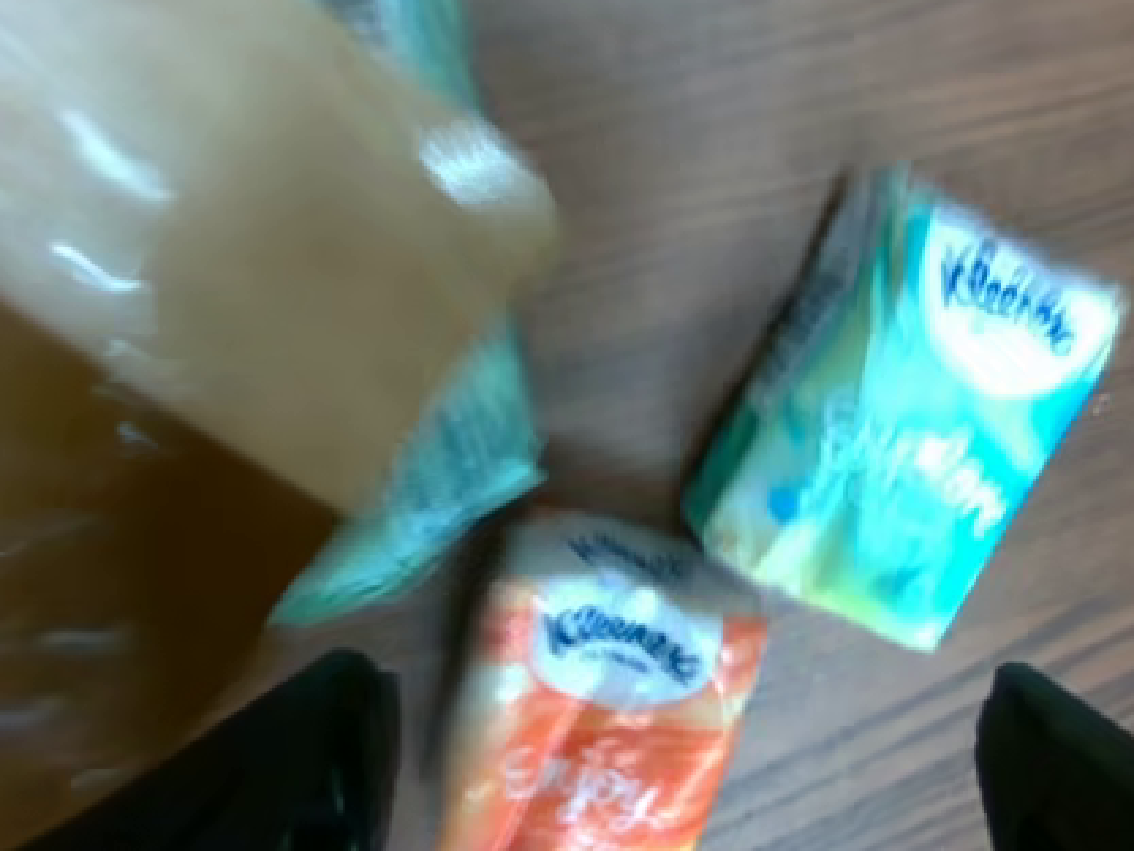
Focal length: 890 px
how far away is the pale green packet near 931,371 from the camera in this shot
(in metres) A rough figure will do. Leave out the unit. 0.15
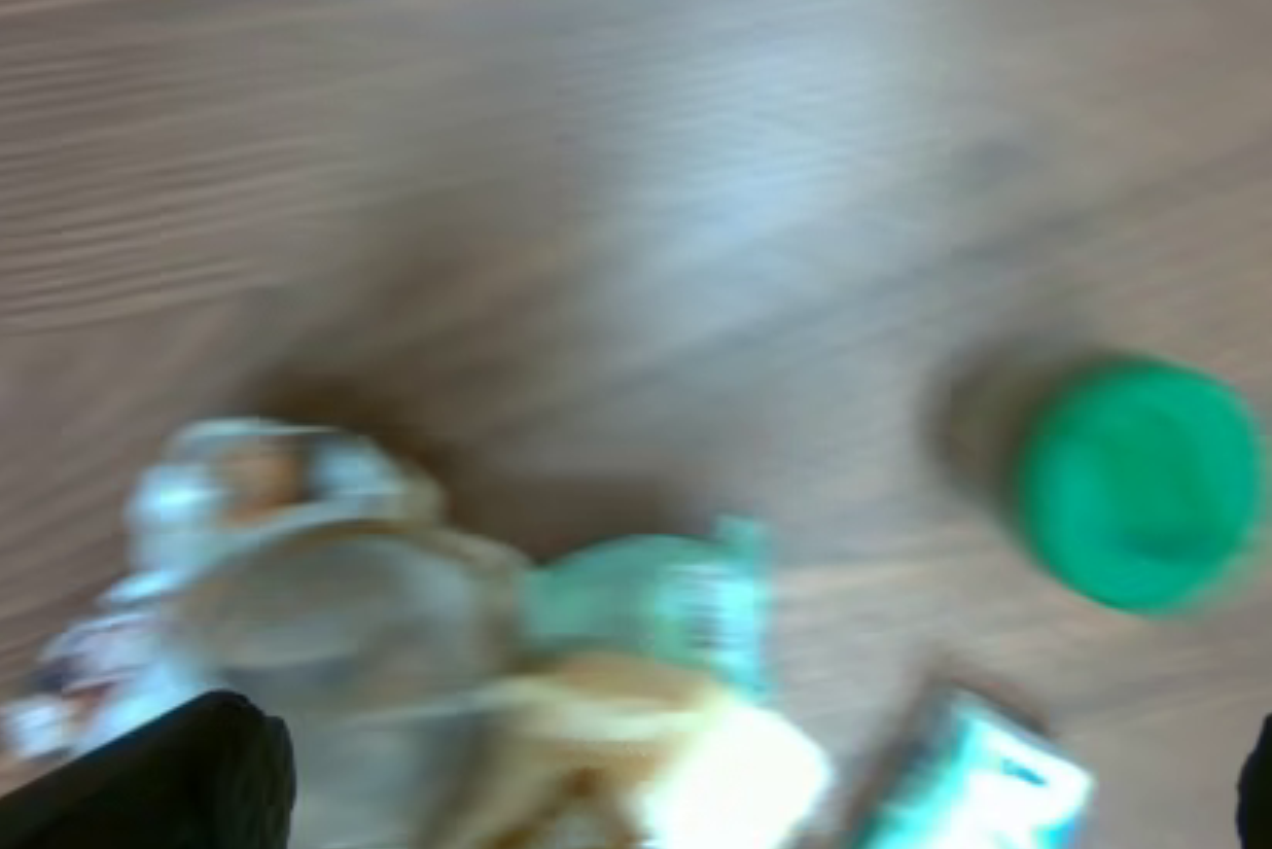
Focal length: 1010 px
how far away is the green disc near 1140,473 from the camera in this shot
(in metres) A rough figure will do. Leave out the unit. 0.25
